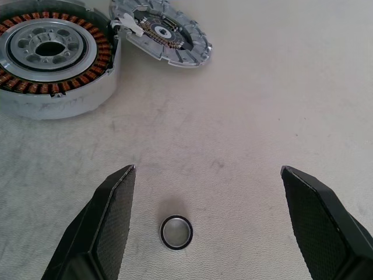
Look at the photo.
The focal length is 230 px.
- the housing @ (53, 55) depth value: 14.7 centimeters.
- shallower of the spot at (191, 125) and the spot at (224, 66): The spot at (191, 125).
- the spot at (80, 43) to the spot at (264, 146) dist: 15.3 centimeters.
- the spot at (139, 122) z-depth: 16.3 centimeters.
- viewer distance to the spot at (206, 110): 18.0 centimeters.
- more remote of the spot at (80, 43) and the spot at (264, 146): The spot at (264, 146).
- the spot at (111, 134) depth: 15.4 centimeters.
